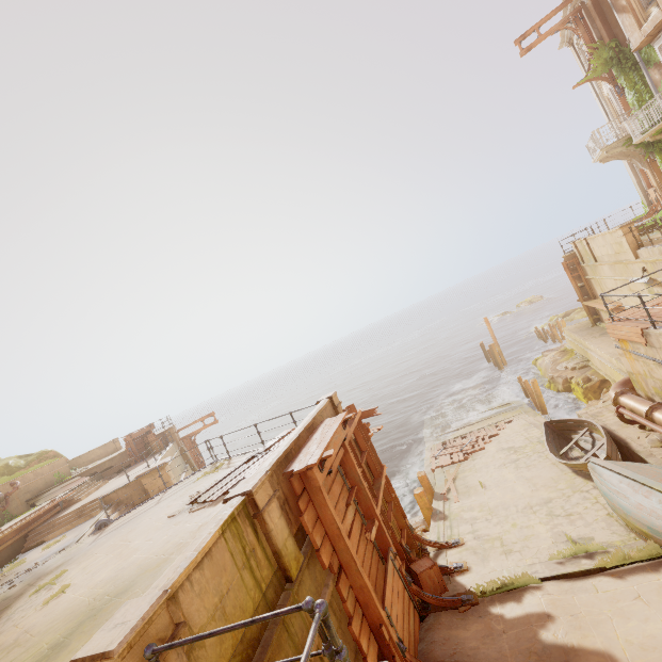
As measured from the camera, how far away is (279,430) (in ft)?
193

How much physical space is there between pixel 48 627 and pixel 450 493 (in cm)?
1299

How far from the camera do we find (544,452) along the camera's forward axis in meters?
14.1

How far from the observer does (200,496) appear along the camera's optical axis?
33.3ft

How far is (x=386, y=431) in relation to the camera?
33.3 metres

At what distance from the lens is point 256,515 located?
16.1 feet

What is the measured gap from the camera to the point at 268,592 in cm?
457

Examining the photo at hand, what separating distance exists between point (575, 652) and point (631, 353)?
26.5 feet

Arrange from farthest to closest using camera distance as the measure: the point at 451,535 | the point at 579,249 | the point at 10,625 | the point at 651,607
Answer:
the point at 579,249, the point at 451,535, the point at 10,625, the point at 651,607

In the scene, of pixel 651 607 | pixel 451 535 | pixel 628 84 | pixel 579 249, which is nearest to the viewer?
pixel 651 607

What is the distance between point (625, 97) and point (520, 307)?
50556mm

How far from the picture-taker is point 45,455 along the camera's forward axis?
2550 cm

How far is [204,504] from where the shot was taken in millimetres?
9348

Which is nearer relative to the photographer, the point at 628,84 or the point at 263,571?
the point at 263,571

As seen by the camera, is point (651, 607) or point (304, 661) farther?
point (651, 607)

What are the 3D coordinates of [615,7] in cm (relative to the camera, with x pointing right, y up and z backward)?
(1355, 1538, -1654)

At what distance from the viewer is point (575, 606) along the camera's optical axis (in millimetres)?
6454

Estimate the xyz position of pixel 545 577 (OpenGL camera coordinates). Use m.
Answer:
(4.65, -5.35, -7.38)

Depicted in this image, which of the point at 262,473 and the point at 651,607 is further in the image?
the point at 651,607

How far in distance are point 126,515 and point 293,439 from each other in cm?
993

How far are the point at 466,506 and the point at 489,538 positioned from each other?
2.58 m

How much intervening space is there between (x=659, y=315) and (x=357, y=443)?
917 centimetres

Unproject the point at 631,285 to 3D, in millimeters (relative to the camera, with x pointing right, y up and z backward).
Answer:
(14166, 2152, -16217)
